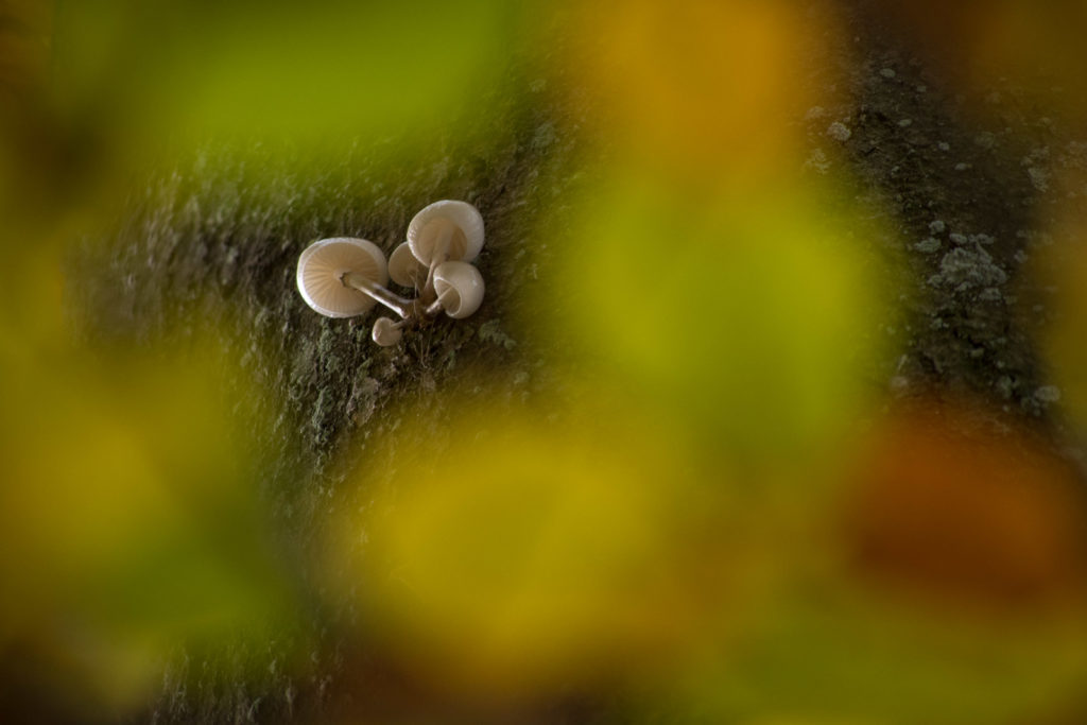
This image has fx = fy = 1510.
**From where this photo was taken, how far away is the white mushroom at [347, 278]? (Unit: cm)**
72.0 cm

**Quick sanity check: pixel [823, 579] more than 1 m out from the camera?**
no

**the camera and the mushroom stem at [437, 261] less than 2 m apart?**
yes

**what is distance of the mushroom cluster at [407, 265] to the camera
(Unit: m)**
0.726 m

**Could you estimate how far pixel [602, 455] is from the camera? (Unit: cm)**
66.0 cm

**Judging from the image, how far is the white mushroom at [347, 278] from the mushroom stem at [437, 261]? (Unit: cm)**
4.7 cm

